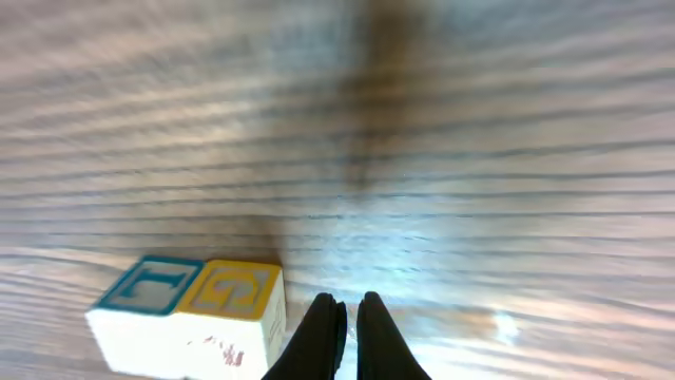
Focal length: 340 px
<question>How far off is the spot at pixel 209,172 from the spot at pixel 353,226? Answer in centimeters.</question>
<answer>5.4 centimeters</answer>
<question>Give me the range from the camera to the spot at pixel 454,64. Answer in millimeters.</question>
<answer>94 millimeters</answer>
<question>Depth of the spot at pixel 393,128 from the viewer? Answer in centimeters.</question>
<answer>10.4 centimeters</answer>
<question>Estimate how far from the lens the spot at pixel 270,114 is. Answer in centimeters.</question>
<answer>10.7 centimeters</answer>
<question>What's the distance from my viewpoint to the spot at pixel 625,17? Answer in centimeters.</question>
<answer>8.4 centimeters</answer>
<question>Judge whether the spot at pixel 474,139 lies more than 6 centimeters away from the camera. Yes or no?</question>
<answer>yes</answer>
